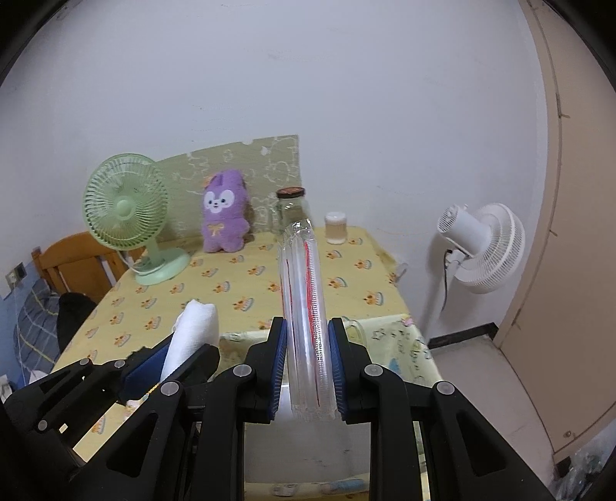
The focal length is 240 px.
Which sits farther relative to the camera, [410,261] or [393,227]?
[410,261]

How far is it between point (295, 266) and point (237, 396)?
7.2cm

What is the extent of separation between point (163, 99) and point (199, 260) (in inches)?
19.80

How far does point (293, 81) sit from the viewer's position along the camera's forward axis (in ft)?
1.614

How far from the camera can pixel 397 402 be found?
0.201 ft

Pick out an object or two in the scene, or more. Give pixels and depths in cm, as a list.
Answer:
- worktop [263, 283]: 47.2 cm
- green fan [127, 209]: 37.0 cm

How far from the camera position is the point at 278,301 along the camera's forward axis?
418mm

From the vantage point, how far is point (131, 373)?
85 mm

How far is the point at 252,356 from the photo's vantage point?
3.51 inches

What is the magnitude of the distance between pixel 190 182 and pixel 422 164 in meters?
0.700

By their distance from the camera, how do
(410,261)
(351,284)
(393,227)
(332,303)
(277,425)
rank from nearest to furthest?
(277,425) → (332,303) → (351,284) → (393,227) → (410,261)

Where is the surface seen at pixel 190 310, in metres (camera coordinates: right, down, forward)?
(-0.066, 0.025, 0.122)

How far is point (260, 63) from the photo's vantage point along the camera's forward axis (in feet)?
1.495

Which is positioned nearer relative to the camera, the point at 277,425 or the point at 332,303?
the point at 277,425

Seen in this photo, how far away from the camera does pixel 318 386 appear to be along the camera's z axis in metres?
0.102

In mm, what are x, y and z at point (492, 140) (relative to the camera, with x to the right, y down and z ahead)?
(646, -435, 547)

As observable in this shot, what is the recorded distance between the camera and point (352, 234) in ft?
2.106

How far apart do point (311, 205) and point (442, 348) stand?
103.3 cm
